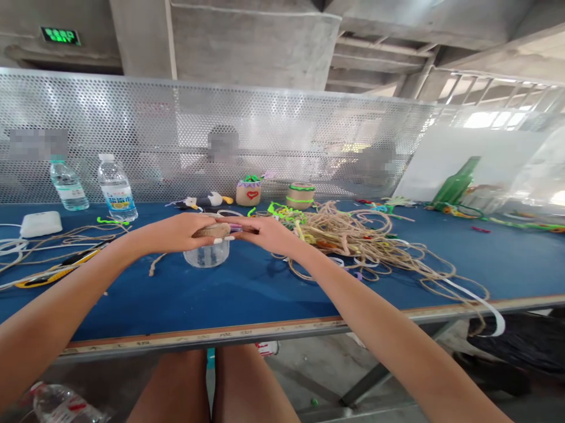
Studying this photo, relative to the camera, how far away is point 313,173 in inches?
47.43

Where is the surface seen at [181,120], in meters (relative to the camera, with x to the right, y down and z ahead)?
(-0.508, -0.618, 0.871)

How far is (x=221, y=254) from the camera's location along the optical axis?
1.018 ft

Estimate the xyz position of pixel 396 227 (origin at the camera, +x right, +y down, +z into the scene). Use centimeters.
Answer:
(38.9, 7.5, 77.9)

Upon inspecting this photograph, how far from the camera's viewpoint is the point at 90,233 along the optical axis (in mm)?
364

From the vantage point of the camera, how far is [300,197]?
0.724 m

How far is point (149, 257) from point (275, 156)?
3.270ft

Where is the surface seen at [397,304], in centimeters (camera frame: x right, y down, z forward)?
(16.6, 18.4, 32.7)

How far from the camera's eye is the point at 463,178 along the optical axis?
0.898 m

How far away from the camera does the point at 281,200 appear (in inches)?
35.15

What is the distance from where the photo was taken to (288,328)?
0.808ft

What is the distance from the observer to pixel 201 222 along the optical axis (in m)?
0.243

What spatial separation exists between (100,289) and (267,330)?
0.699 ft

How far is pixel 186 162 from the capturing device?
914 mm
